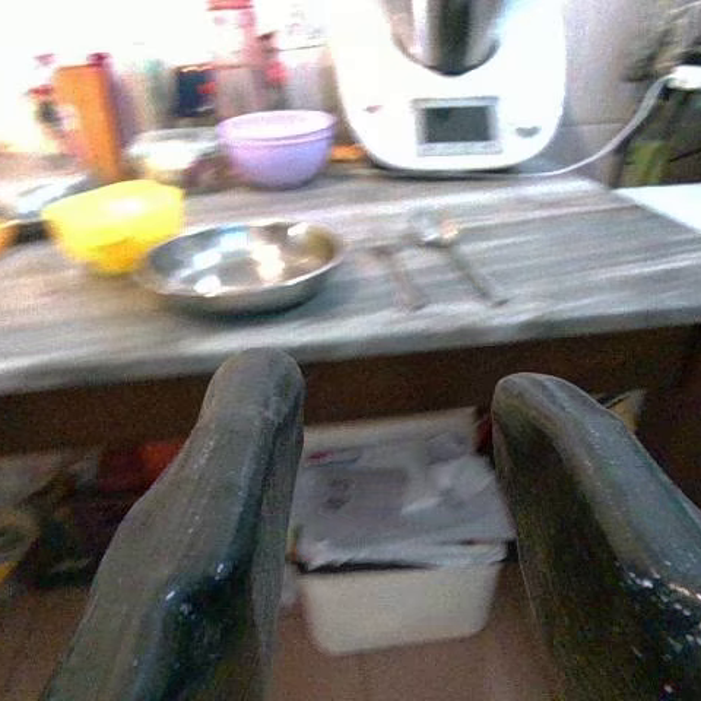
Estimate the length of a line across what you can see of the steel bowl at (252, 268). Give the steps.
Physical size: about 14.1 cm
Opposite edges: (137, 275), (337, 264)
Size in pixels = sqrt((337 - 137)^2 + (275 - 264)^2) = 200 px
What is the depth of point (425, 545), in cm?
79.8
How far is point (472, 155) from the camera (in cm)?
71.8
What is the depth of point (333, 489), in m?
0.876
